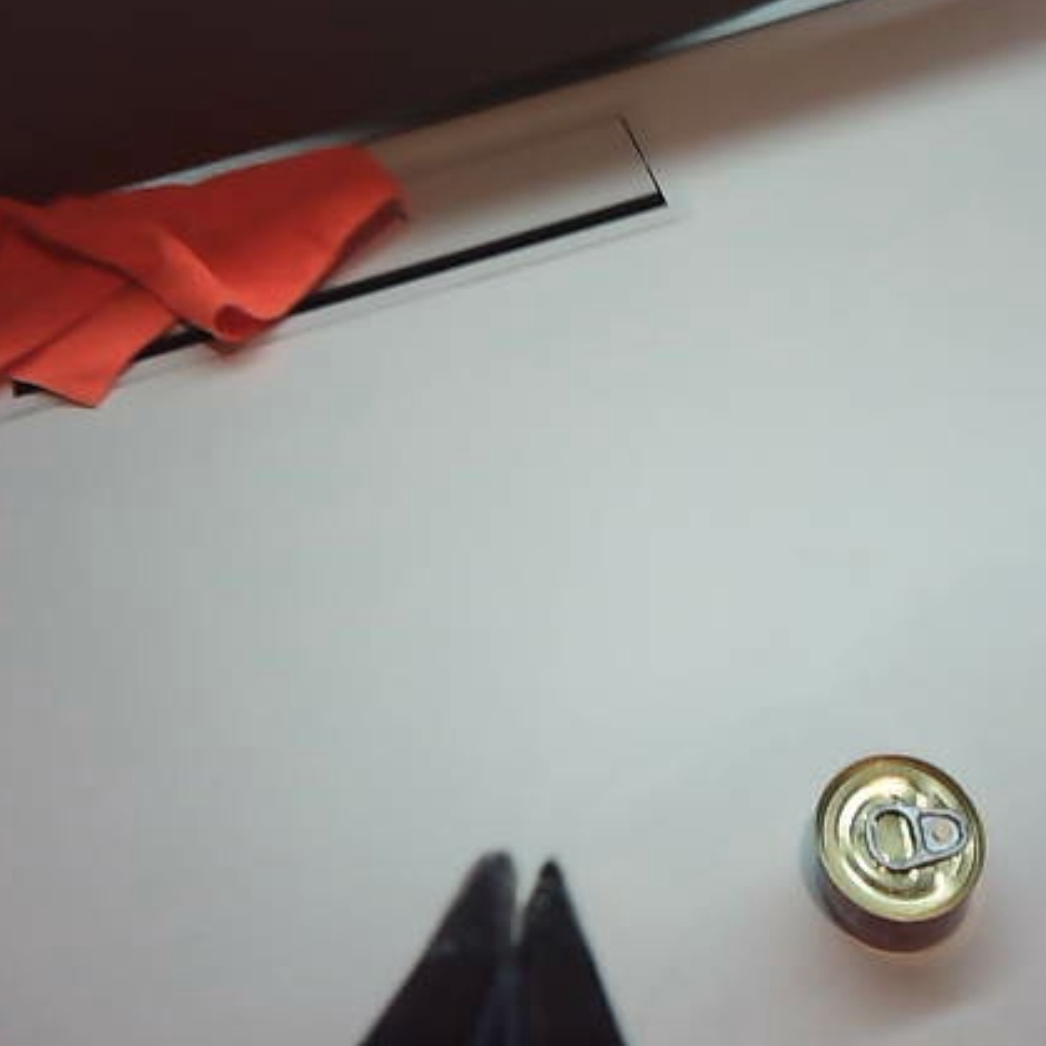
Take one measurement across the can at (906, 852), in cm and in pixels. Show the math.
Actual size ≈ 4.9 cm
Edges: (818, 852), (984, 852)
Size in pixels = 984 - 818 = 166 px
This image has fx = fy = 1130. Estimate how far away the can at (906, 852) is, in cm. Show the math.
Depth = focal length × actual size / size in pixels = 1130 × 4.9 / 166 = 33.4 cm
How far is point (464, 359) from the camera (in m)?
0.59
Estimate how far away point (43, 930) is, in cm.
43.1
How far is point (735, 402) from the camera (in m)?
0.55
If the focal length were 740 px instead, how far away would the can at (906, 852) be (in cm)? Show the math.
Depth = focal length × actual size / size in pixels = 740 × 4.9 / 166 = 21.8 cm
